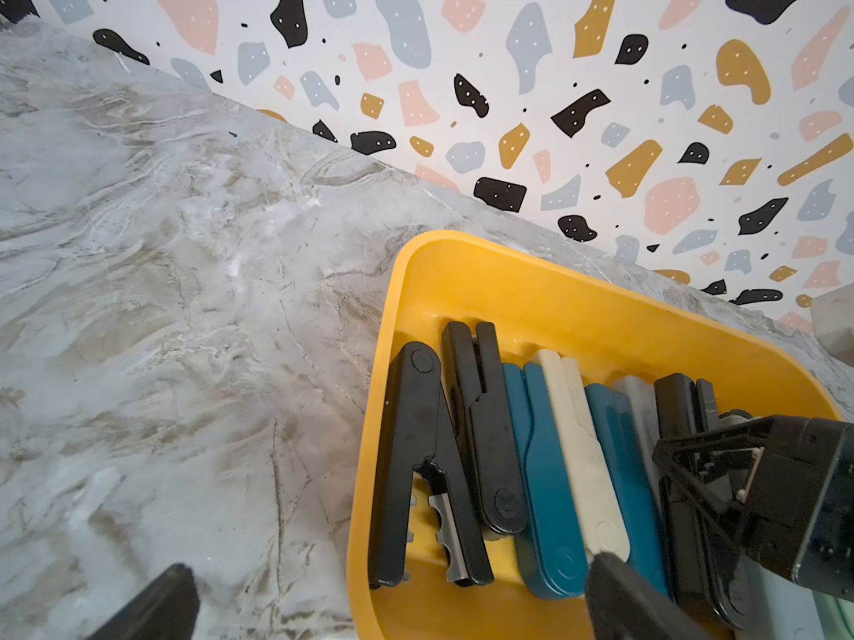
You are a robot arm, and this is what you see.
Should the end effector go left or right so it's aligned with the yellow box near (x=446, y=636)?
Right.
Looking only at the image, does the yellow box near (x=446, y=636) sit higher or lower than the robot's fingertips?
Lower.
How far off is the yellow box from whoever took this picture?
Approximately 206 millimeters.
